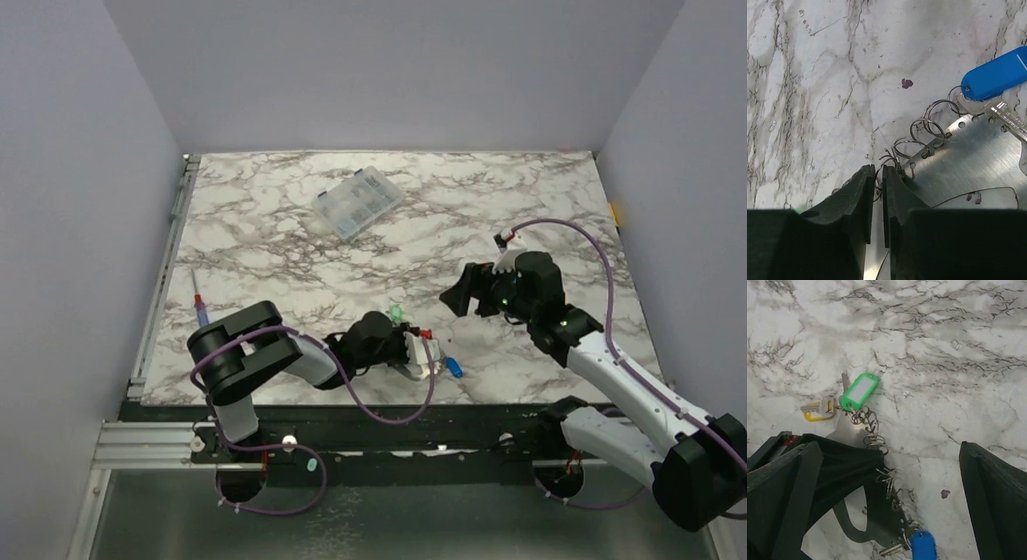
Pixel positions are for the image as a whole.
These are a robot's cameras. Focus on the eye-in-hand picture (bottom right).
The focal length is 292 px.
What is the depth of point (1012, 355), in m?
0.255
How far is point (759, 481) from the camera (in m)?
0.093
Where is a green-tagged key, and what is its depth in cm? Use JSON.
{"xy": [859, 391], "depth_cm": 30.2}
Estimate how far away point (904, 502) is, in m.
0.285
